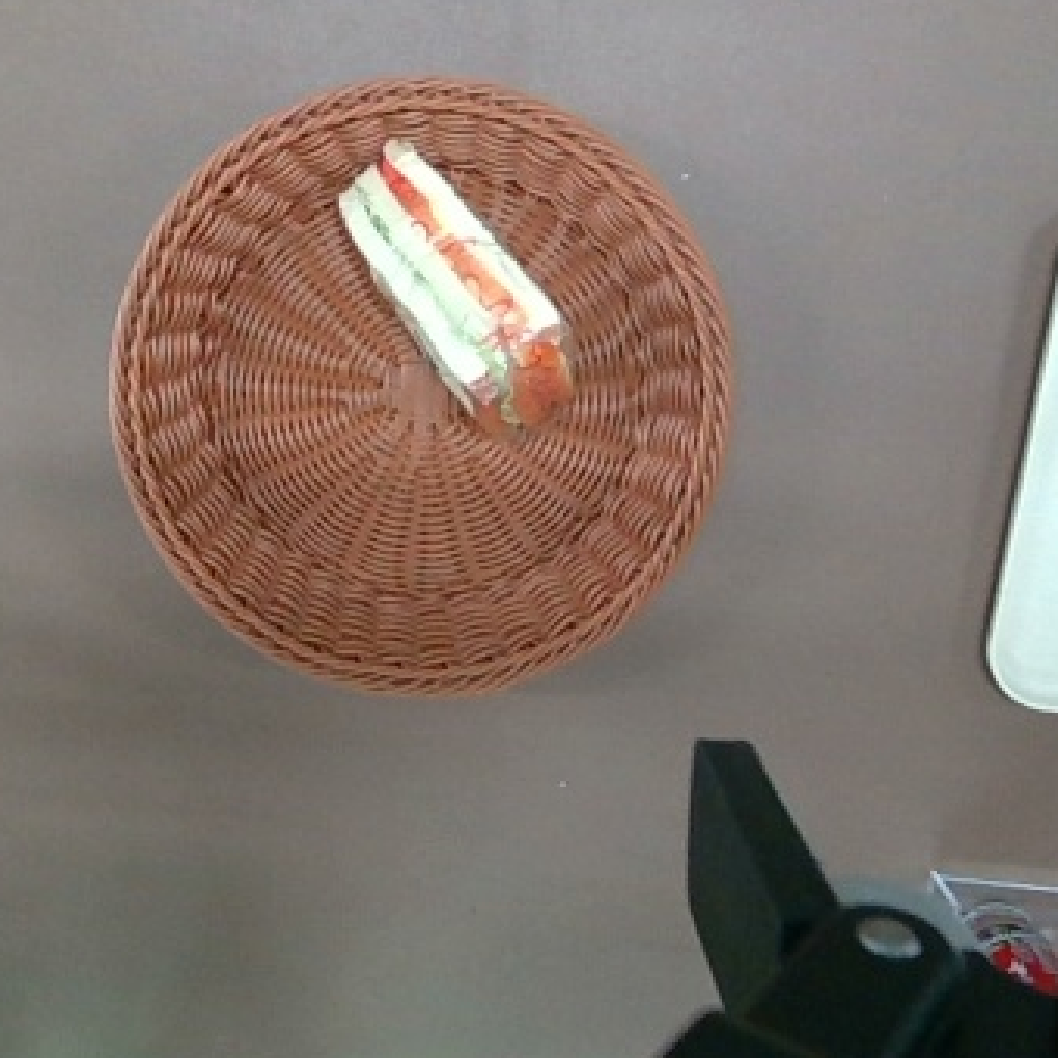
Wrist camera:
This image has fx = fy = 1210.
If the image were cropped to keep only x < width / 2, would the part of the round reddish-brown basket seen at <275, 511> be cut out?
no

If we cropped this photo down to only its left half, would the part of the round reddish-brown basket seen at <275, 511> still be in it?
yes

